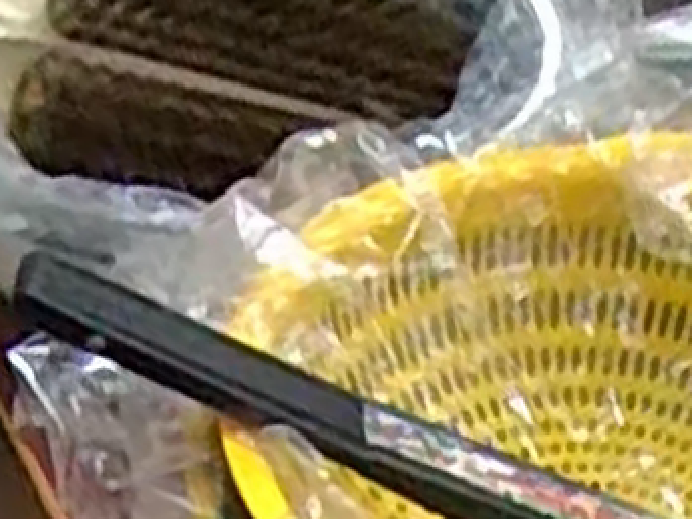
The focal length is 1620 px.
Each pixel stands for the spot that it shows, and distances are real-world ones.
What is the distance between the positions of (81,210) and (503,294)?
0.521 ft

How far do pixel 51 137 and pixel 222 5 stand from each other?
93 mm

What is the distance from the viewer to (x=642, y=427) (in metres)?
0.604

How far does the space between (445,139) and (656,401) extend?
0.417 feet

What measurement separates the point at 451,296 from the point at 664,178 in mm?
88

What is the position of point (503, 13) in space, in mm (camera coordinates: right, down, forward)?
(68, -106, 700)

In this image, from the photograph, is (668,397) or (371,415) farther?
(668,397)

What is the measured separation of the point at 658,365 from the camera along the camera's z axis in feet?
1.983

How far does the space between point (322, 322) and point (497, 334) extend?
9.1 centimetres

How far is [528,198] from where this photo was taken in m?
0.579

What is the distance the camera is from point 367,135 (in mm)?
557

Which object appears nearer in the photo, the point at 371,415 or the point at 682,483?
the point at 371,415

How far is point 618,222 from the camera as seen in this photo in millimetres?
587

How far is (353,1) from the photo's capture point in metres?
0.719

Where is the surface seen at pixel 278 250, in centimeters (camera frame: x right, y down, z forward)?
(-2.0, -0.3, 50.4)

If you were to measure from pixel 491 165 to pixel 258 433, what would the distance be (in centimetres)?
15.8

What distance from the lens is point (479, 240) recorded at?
584mm

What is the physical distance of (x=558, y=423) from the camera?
23.71 inches

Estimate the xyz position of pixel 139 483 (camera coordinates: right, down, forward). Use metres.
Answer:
(-0.060, 0.066, 0.480)

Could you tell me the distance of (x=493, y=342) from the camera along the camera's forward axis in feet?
1.947
